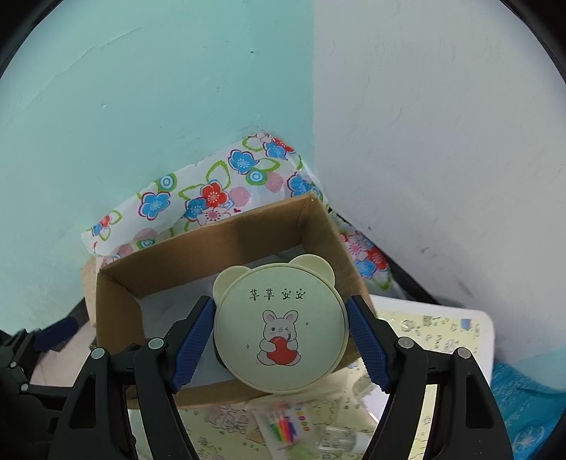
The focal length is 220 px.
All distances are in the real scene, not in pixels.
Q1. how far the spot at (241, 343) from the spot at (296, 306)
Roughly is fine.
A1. 4 cm

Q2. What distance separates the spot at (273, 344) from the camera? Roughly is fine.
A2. 10 cm

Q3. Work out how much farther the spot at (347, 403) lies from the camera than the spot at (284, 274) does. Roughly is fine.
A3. 13 cm

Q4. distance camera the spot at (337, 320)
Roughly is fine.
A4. 11 cm

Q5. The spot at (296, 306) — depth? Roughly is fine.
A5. 11 cm

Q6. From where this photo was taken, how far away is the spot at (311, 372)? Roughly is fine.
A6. 10 cm

